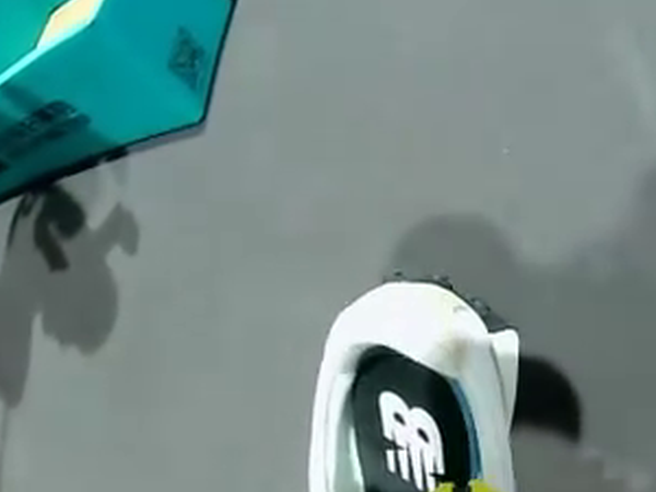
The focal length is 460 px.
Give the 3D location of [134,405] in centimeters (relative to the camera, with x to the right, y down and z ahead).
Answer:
(-15.5, 11.1, 32.0)

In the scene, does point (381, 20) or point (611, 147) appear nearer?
point (611, 147)

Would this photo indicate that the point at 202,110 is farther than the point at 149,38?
Yes

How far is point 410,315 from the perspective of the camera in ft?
0.509

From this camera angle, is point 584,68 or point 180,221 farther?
point 180,221

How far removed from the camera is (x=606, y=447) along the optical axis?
0.203 meters

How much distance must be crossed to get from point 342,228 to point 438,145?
7.9cm

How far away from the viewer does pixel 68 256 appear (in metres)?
0.385

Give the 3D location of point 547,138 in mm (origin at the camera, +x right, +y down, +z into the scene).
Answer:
(131, -71, 260)

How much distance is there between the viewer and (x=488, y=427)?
0.496 feet

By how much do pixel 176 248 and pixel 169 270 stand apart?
0.054 ft

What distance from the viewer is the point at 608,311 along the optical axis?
0.222 m

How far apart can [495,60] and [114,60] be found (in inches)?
10.01

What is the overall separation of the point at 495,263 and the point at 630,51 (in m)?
0.187

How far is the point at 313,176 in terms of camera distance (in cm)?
30.8

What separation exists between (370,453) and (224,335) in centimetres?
14.4

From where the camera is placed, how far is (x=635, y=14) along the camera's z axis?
261mm

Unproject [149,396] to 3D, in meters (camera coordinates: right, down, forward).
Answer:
(-0.138, 0.103, 0.316)

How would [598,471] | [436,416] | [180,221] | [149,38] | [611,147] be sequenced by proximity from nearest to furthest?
[436,416] < [598,471] < [611,147] < [149,38] < [180,221]

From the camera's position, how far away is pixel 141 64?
0.936 ft

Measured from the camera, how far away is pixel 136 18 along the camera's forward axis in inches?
10.53

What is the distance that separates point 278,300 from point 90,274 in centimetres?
19.3

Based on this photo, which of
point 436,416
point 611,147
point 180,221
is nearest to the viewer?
point 436,416
